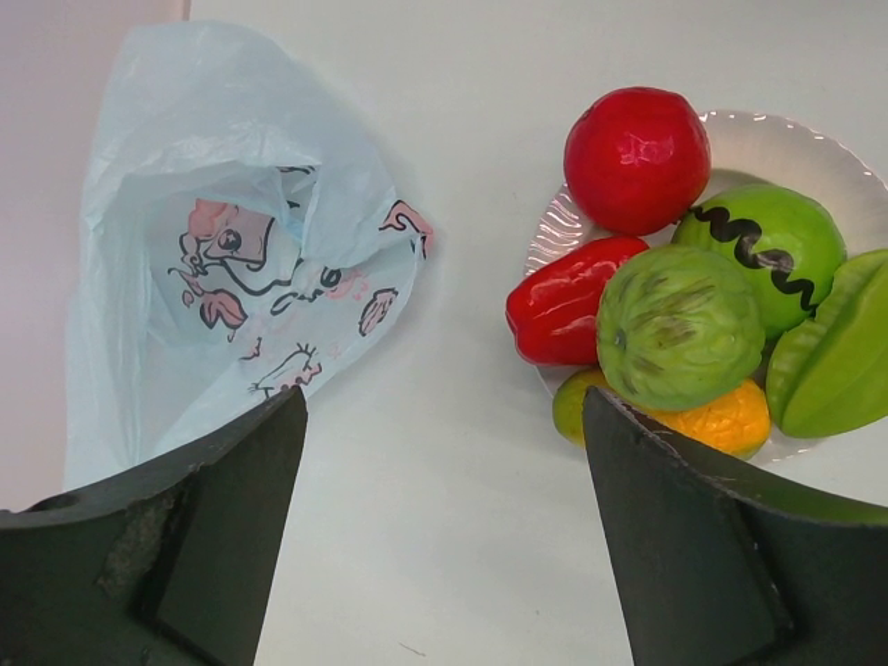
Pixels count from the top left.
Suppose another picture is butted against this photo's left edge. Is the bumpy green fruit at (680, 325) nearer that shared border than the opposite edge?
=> No.
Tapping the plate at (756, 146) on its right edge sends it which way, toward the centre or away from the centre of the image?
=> Toward the centre.
